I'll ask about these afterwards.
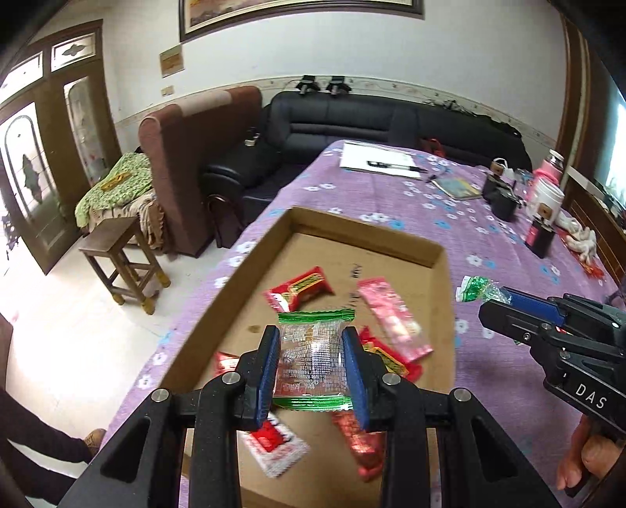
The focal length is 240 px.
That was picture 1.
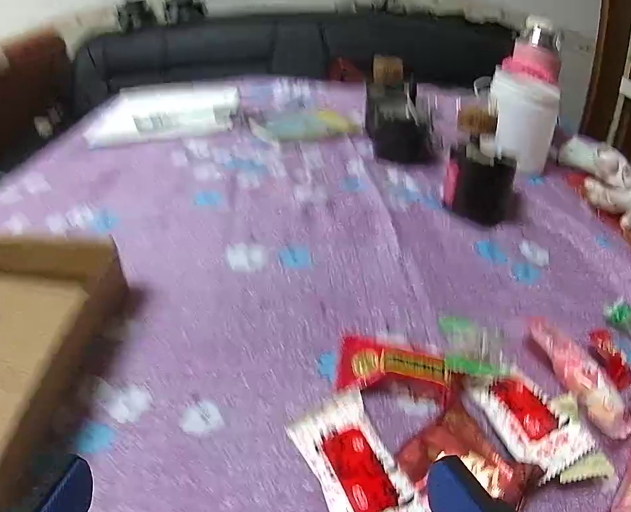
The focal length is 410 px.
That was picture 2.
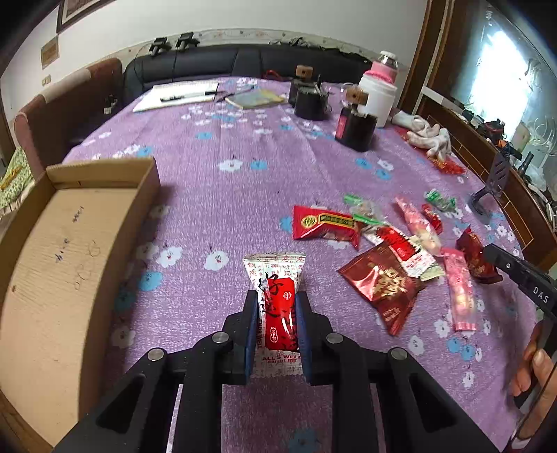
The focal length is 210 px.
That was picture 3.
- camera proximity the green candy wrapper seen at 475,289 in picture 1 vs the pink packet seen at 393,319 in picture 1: green candy wrapper
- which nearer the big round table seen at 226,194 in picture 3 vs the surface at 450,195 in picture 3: big round table seen at 226,194 in picture 3
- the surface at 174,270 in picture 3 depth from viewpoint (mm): 148
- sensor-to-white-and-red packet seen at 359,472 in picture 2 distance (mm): 142
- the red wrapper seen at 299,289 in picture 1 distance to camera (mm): 228
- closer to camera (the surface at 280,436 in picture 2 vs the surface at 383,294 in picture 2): surface at 280,436 in picture 2
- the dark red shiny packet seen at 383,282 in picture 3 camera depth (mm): 141
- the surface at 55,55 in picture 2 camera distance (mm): 1335
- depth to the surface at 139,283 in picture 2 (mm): 243
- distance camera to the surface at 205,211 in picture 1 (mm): 1327
